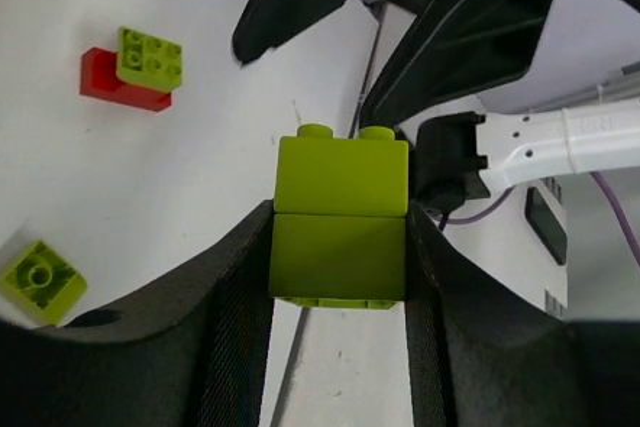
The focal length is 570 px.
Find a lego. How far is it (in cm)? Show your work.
Location: (38, 281)
Edges: (13, 259), (69, 309)
Span in pixels = √((69 - 13)² + (309 - 259)²) = 75 px
True span ≈ 4.6 cm
Distance = focal length · true span / span in pixels = 570 · 4.6 / 75 = 35.0 cm
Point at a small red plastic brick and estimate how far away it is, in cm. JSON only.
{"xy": [102, 83], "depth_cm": 40.0}
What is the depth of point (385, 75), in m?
0.180
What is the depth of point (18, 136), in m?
0.364
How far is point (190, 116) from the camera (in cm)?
47.7
